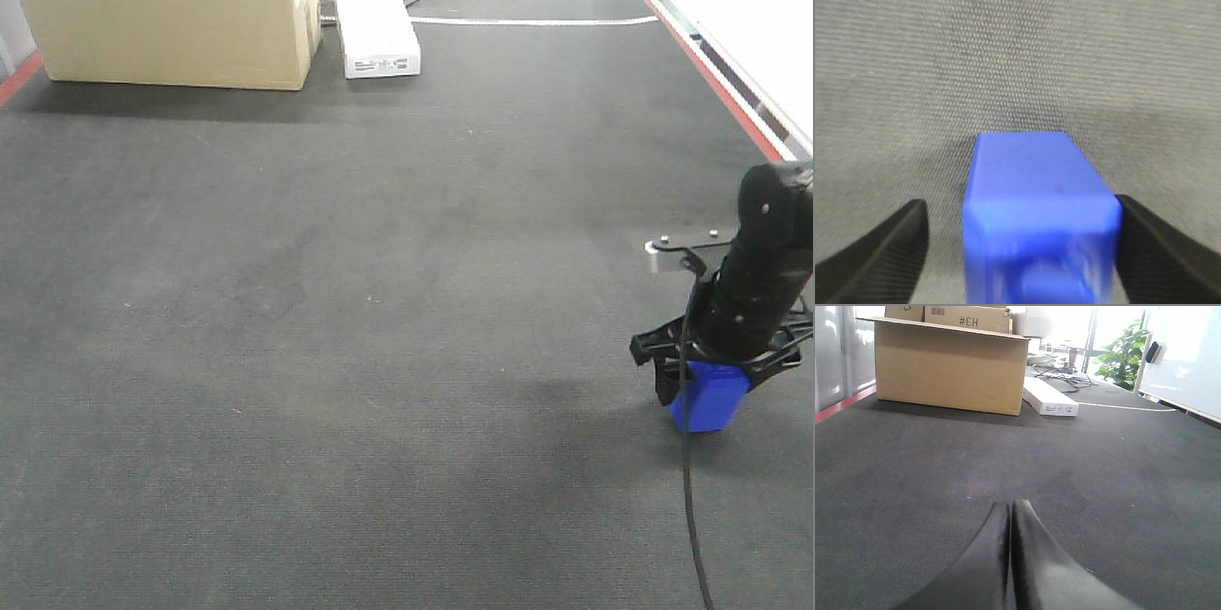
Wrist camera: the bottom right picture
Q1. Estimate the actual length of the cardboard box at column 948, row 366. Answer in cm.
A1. 44.3

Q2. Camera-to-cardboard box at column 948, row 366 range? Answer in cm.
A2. 94.1

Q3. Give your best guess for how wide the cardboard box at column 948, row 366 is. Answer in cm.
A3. 25.1

